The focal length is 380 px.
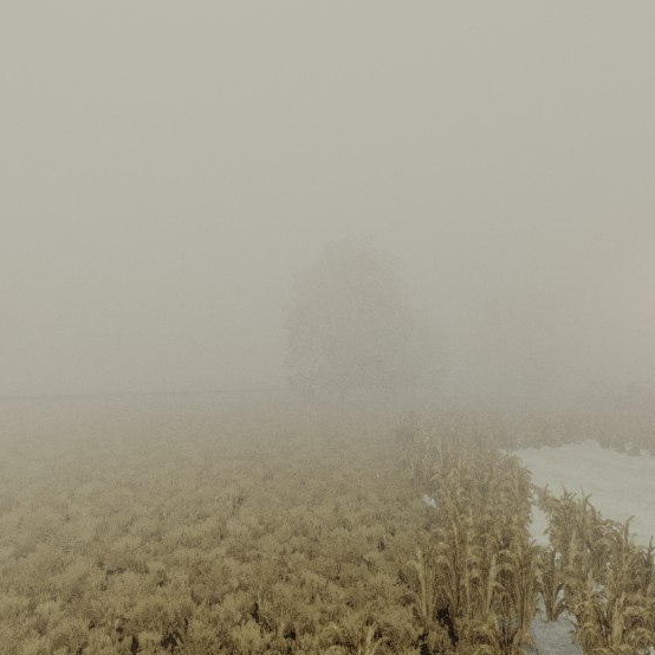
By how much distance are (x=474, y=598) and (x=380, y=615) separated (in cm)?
179

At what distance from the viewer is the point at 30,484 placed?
13.7m

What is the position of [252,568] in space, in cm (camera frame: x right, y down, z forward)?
(-174, 550, 892)

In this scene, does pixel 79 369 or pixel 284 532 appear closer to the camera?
pixel 284 532

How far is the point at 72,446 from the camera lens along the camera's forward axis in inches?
745

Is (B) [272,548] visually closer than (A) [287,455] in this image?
Yes

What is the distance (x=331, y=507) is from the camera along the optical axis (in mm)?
11991

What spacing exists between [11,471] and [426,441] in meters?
17.7

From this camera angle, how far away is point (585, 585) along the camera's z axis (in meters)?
7.56

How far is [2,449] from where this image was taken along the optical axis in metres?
17.7

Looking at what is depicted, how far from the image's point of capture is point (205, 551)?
8.80m

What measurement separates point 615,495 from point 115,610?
20235 millimetres

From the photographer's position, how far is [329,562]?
8539 millimetres

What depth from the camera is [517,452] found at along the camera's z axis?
992 inches

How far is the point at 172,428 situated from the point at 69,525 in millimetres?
14815

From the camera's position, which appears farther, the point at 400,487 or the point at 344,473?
the point at 344,473

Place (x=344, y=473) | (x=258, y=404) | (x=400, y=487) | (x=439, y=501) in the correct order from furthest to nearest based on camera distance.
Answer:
1. (x=258, y=404)
2. (x=344, y=473)
3. (x=400, y=487)
4. (x=439, y=501)

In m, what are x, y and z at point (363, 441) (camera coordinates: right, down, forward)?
(2.01, 6.45, 21.88)

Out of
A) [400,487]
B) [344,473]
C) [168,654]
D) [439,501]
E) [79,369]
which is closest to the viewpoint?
[168,654]
